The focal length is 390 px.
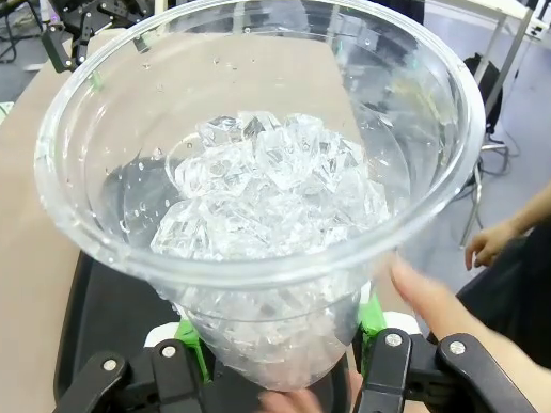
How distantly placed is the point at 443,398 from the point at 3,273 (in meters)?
0.445

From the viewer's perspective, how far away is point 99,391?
3.25 inches

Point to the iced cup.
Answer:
(261, 200)

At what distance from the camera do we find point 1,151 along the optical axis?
1.581 ft

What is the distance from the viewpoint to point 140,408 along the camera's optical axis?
0.308ft

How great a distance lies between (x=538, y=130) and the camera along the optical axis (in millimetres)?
2288

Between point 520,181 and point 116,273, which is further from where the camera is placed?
point 520,181

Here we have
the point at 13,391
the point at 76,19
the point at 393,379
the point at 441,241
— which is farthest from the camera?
the point at 441,241

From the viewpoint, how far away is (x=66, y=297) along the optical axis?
0.354 metres

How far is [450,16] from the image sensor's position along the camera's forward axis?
11.900 feet

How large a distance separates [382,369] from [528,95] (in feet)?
11.237

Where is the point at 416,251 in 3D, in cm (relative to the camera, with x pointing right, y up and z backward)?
(58.0, -18.5, -150.9)

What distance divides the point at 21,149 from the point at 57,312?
28.6 centimetres

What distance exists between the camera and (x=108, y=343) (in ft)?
1.069

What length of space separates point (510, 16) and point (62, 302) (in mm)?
1939

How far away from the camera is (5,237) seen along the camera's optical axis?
38.9cm

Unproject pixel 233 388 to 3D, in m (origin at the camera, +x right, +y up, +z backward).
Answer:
(-0.038, -0.160, -0.312)

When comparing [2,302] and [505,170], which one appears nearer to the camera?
[2,302]
